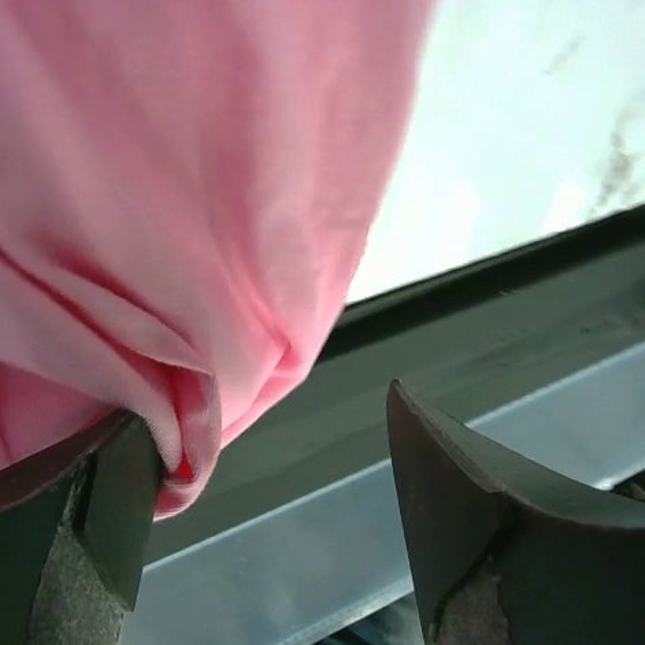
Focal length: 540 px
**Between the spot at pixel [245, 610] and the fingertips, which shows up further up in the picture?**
The fingertips.

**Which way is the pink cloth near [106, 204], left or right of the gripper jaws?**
Left.

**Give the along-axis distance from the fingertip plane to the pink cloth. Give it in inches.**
0.8 inches.

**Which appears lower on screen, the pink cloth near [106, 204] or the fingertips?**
The fingertips.

